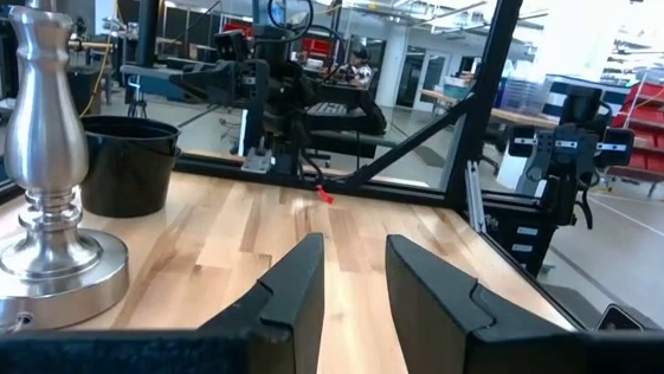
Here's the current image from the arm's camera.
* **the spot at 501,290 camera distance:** 53.1 centimeters
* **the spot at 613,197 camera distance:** 471.4 centimeters
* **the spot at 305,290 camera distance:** 7.2 centimeters
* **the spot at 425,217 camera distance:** 76.4 centimeters
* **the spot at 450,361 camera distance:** 6.7 centimeters
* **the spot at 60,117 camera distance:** 30.1 centimeters
